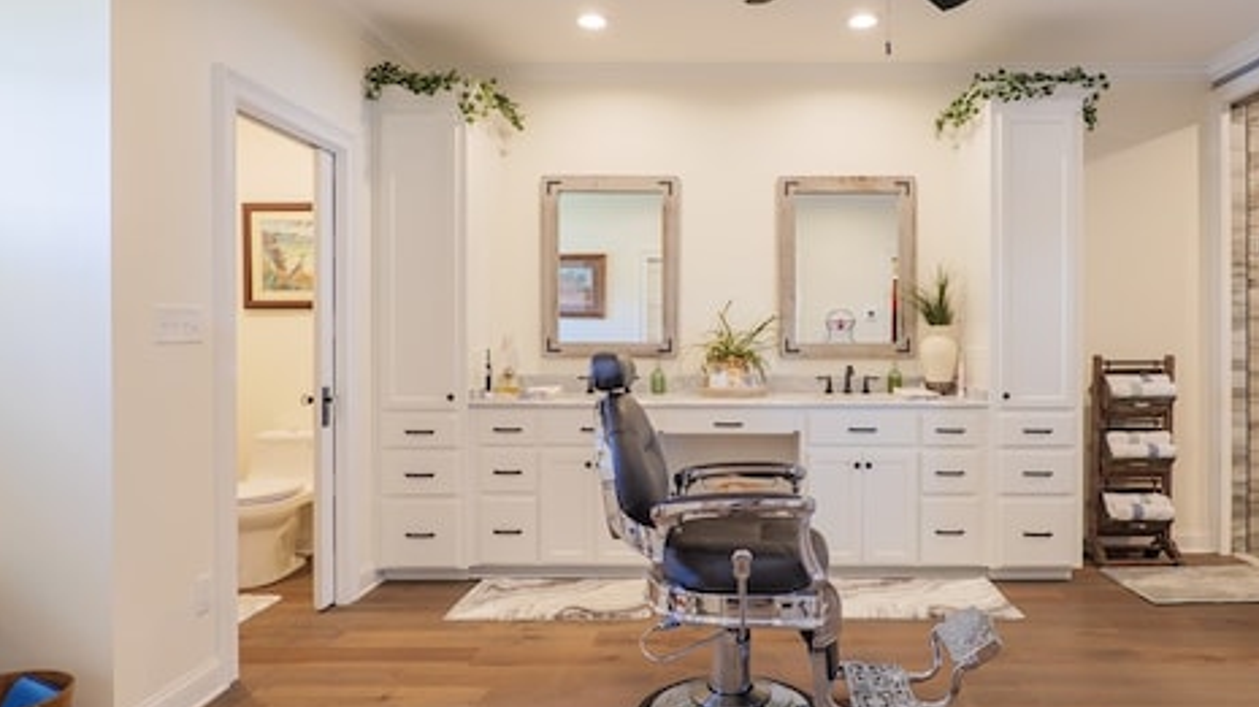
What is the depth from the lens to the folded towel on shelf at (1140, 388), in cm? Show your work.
Edge pixels: (1106, 386), (1175, 386)
Physical size parallel to the image plane ≈ 35.6 cm
Apparent size = 1175 − 1106 = 69 px
Focal length ≈ 760 px
Distance from the camera = focal length × physical size ÷ apparent size = 760 × 35.6 ÷ 69 = 392.1 cm
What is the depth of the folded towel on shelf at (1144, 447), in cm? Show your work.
Edge pixels: (1106, 444), (1174, 444)
Physical size parallel to the image plane ≈ 34.7 cm
Apparent size = 1174 − 1106 = 68 px
Distance from the camera = focal length × physical size ÷ apparent size = 760 × 34.7 ÷ 68 = 387.8 cm
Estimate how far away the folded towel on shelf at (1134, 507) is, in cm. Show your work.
Edge pixels: (1103, 507), (1173, 507)
Physical size parallel to the image plane ≈ 35.9 cm
Apparent size = 1173 − 1103 = 70 px
Distance from the camera = focal length × physical size ÷ apparent size = 760 × 35.9 ÷ 70 = 389.8 cm
